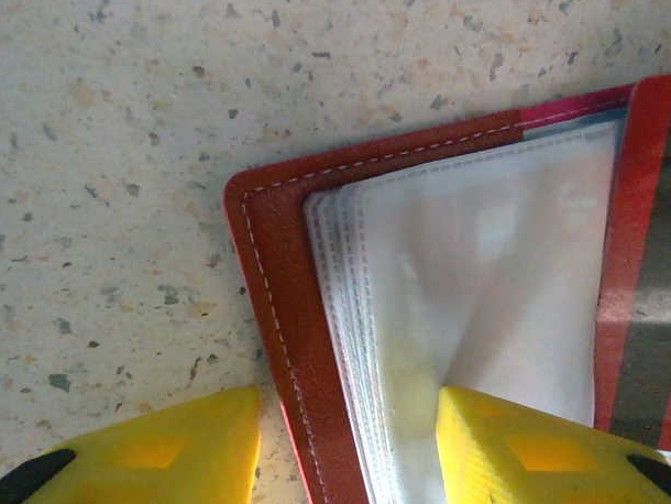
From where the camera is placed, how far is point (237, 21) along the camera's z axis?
0.071 m

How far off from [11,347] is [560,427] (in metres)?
0.098

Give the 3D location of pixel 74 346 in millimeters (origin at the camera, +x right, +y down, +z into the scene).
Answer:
(-50, 18, 82)

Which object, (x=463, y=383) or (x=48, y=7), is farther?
(x=463, y=383)

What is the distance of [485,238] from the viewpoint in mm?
83

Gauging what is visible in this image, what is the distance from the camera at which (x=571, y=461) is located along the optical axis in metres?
0.065

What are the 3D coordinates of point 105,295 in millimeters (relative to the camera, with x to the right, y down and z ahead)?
(-43, 8, 80)

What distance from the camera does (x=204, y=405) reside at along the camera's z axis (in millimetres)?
80

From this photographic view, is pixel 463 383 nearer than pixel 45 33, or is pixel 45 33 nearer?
pixel 45 33

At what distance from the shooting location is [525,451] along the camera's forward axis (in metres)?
0.069

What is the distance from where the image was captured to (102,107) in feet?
0.232

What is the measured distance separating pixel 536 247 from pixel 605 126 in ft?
0.093

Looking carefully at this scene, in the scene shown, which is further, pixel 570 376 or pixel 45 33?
pixel 570 376

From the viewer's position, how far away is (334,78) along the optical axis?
0.253 feet

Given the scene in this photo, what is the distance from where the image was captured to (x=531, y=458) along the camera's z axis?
69 millimetres

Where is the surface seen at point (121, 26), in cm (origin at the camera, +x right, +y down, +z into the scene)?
(-3.4, -3.6, 6.8)

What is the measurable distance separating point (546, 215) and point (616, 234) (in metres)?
0.018

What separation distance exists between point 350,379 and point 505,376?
0.113 ft

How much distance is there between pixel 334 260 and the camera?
0.081 metres

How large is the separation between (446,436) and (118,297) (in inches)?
2.72

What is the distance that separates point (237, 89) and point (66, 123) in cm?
2.8
